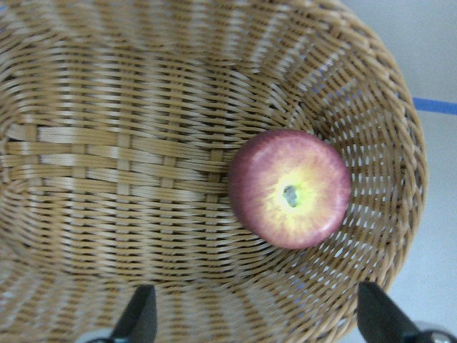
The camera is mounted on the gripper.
Prompt: Give your best guess for how wide the red apple is. Give it in cm. Tell me briefly.
Response: I'd put it at 7.8 centimeters.

Prompt: distance camera the red apple
Give it in cm. Tell me briefly.
Response: It's 19.7 centimeters away.

